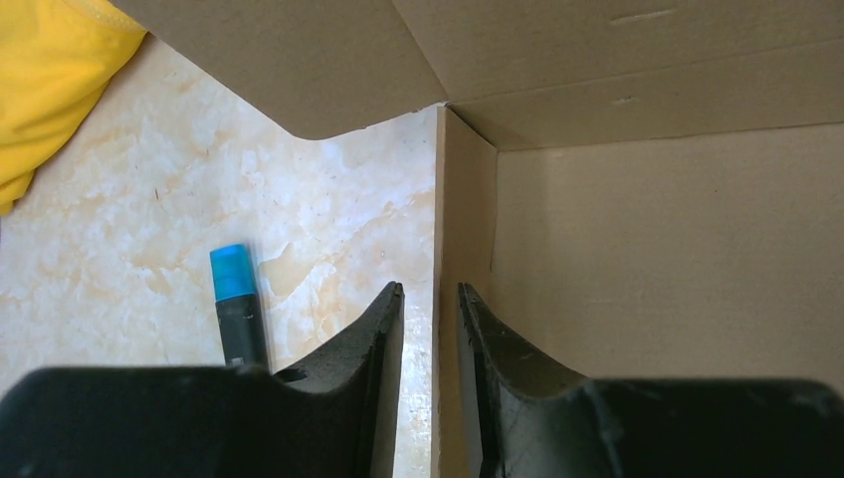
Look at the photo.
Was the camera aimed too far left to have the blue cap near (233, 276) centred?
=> no
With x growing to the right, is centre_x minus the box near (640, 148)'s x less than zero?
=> yes
